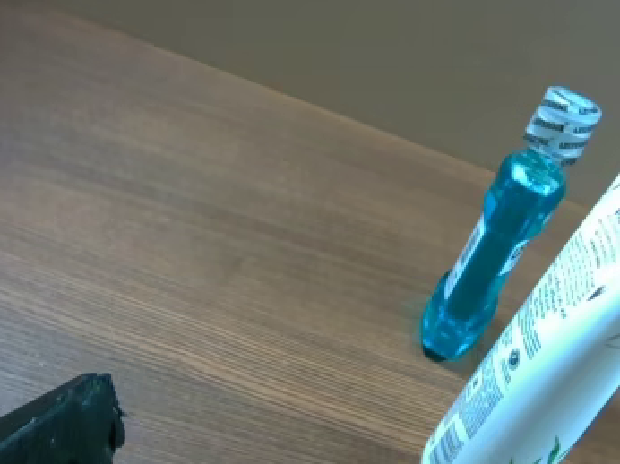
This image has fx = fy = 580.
If the two objects were slid sideways until they lined up along the camera's line of sight, which would be blocked from view, the bottle at pixel <515, 233> or the white tube at pixel <595, 321>? Return JSON. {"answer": "the bottle"}
If a flash went off at the camera, which object would its light reach first, the white tube at pixel <595, 321> or the bottle at pixel <515, 233>? Return JSON. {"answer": "the white tube"}
